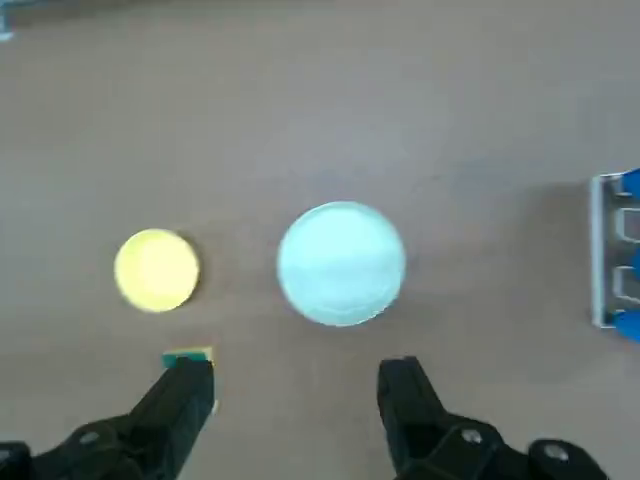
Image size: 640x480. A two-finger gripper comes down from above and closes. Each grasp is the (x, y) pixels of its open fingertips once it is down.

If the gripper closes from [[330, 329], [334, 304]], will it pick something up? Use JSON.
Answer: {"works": true}

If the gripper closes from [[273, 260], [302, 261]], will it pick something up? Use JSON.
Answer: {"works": true}

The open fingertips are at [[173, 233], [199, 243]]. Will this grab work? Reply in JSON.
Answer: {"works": false, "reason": "finger_hits_object"}

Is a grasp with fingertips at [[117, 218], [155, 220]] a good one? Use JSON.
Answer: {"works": false, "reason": "finger_hits_object"}

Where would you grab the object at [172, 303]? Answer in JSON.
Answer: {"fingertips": [[172, 289], [181, 310]]}

